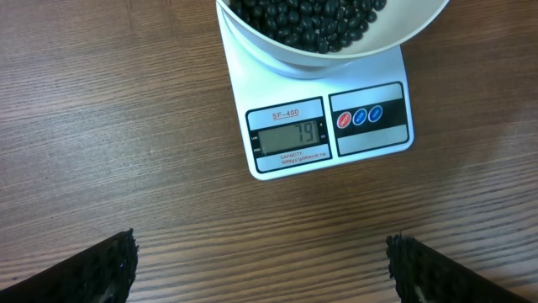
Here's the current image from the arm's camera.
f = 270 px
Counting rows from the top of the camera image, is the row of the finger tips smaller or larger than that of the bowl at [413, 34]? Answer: larger
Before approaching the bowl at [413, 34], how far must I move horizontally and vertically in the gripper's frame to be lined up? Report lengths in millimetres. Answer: 82 millimetres to the right, 65 millimetres up
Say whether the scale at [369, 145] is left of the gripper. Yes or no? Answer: no
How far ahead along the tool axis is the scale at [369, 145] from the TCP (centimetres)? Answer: 15.0 centimetres
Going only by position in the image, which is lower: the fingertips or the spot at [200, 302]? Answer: the spot at [200, 302]
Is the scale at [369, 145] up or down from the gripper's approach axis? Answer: down
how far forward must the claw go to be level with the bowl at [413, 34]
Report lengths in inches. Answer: 3.8 inches
